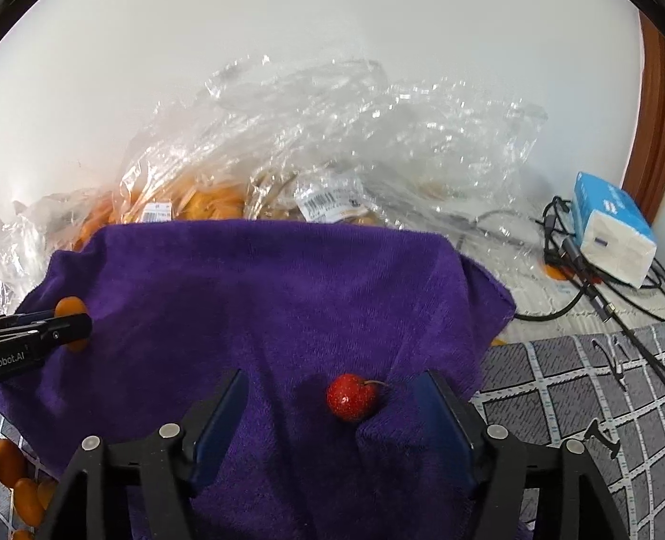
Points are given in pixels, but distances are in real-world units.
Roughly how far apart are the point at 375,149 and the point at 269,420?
0.22m

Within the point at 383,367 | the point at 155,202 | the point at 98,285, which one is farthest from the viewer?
the point at 155,202

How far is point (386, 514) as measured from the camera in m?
0.09

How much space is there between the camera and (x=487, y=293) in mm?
169

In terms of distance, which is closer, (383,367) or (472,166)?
(383,367)

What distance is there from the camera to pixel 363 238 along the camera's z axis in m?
0.19

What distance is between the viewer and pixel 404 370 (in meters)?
0.14

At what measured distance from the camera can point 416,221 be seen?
21.9cm

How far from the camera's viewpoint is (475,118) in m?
0.20

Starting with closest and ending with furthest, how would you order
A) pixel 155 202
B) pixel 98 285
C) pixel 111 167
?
1. pixel 98 285
2. pixel 155 202
3. pixel 111 167

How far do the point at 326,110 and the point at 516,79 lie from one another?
0.23 m

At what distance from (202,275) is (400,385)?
16.6 cm

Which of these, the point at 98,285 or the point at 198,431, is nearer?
the point at 198,431

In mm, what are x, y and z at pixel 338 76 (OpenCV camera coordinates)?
(6, -196, 249)

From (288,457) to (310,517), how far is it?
0.103ft

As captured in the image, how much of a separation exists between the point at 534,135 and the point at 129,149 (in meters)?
0.43

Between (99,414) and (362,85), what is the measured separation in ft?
1.14

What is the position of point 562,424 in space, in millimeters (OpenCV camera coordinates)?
(126, 80, 105)

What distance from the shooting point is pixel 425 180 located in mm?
252

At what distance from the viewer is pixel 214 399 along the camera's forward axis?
0.08 metres

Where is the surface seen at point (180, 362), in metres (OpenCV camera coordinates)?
(-0.094, 0.055, 0.156)

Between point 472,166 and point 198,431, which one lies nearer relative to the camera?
point 198,431

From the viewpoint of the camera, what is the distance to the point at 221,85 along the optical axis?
249mm
